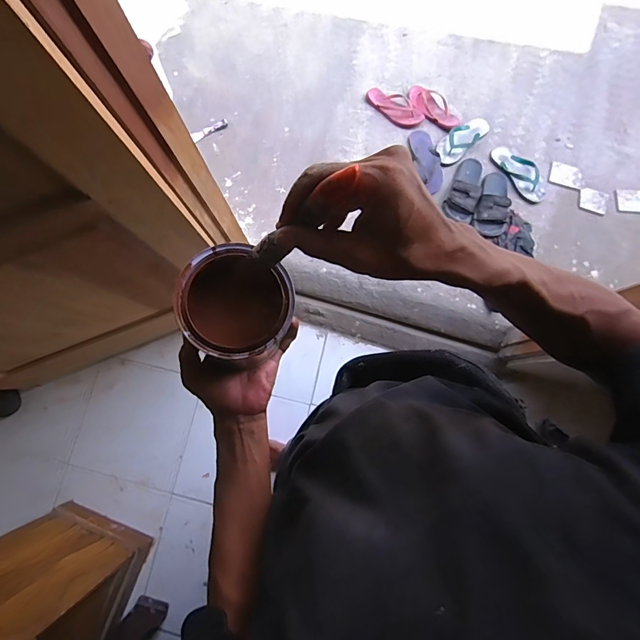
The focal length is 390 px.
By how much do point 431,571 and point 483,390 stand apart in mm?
297

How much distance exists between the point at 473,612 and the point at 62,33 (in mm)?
591

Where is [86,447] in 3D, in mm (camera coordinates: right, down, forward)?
(-839, 452, 1362)

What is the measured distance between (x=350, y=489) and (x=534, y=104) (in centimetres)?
160.6

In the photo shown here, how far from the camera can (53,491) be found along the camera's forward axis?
1309 mm

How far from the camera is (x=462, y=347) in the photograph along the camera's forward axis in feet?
4.318

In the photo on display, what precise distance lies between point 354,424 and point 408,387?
108 millimetres

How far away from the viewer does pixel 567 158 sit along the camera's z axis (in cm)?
138.1

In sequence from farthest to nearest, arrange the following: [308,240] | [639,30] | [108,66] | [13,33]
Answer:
[639,30] → [108,66] → [13,33] → [308,240]

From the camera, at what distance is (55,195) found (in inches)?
20.90

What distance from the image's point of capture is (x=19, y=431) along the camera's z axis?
1.333 metres

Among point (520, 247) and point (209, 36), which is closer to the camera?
point (520, 247)

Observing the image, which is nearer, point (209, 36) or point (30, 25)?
point (30, 25)

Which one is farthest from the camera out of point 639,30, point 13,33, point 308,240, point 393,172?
point 639,30

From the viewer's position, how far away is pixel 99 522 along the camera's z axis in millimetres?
1261

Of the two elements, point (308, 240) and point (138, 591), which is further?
point (138, 591)

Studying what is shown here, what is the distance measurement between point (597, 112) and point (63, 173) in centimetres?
171.0

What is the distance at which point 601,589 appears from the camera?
0.631ft

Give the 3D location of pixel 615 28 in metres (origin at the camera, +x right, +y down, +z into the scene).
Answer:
(1.099, -1.093, 1.453)

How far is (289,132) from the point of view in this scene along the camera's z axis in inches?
55.99

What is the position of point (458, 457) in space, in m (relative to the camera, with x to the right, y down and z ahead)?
(0.107, 0.106, 0.313)

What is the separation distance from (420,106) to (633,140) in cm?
74.8

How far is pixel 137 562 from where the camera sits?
1.239m
